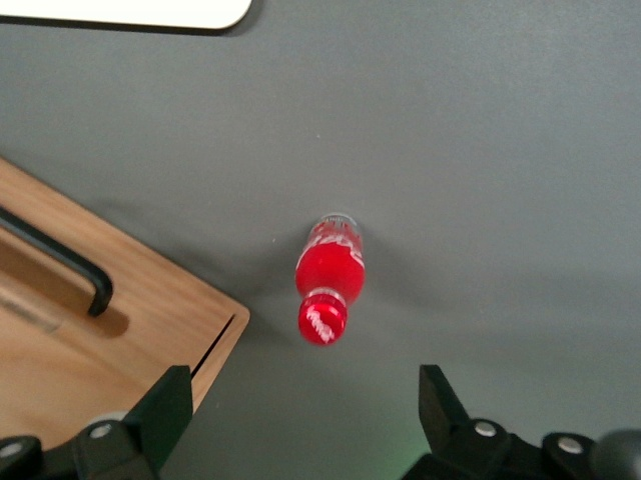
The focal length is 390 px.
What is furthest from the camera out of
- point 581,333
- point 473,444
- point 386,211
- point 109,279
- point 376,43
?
point 581,333

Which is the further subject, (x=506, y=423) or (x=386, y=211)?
(x=506, y=423)

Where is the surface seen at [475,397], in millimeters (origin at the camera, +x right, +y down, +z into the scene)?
(171, 180, 438)

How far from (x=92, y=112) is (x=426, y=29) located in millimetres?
320

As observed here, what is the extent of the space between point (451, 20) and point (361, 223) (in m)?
0.197

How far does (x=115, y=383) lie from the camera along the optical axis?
9.58 inches

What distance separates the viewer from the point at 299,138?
1.201 feet

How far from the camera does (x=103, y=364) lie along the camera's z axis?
24.9 cm

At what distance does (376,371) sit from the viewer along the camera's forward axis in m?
0.434

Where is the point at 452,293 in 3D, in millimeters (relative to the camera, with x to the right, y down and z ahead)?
(133, 56, 403)

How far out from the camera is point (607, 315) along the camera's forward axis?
0.402m

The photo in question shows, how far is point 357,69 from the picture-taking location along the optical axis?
34.6 cm

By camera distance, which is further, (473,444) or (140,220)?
(140,220)

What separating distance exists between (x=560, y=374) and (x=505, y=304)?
0.363ft

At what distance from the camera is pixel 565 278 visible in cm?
39.3

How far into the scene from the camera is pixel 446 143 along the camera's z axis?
361mm

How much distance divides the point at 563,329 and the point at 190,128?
0.436 m

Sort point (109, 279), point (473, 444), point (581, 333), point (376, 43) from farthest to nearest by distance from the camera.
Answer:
point (581, 333) > point (376, 43) > point (109, 279) > point (473, 444)

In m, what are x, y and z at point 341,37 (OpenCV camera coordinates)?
(0.014, -0.180, 0.340)

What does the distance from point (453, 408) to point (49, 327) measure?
0.845 ft

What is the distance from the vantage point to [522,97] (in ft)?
1.137

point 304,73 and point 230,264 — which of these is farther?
point 230,264

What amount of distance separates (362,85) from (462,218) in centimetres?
16.0
